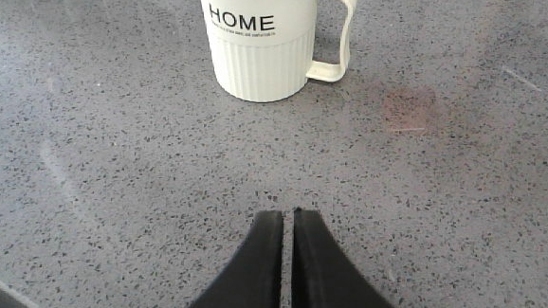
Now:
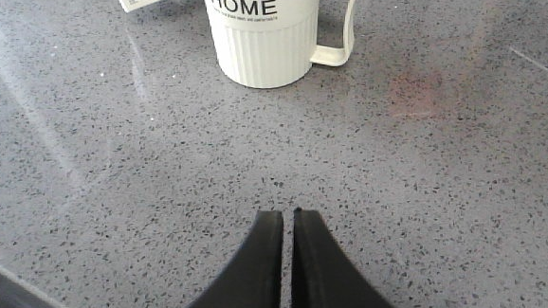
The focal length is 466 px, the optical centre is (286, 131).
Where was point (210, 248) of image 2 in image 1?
[202, 261]
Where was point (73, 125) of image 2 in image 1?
[68, 134]
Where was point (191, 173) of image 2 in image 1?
[185, 185]
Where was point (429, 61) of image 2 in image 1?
[422, 78]
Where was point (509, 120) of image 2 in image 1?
[500, 139]
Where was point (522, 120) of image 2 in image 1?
[513, 140]
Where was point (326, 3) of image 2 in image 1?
[323, 19]
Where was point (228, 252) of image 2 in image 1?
[221, 265]
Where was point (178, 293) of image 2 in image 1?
[170, 306]
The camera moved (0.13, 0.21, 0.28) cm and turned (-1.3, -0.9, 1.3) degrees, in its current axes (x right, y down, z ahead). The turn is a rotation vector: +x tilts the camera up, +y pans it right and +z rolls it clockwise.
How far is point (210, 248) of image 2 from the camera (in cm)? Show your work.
Match in image 1: (202, 261)
Lens distortion: small
Without the rotation = (202, 261) rotated by (1.3, 0.9, -1.3) degrees = (213, 251)
Parallax in x = 213 - 210 = 3 px, too small to triangulate
Depth by eye ~ 26.3 cm
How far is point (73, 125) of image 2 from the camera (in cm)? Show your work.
Match in image 1: (68, 134)
Lens distortion: small
Without the rotation = (68, 134) rotated by (1.3, 0.9, -1.3) degrees = (77, 128)
Parallax in x = 77 - 73 = 4 px, too small to triangulate
Depth by eye ~ 32.6 cm
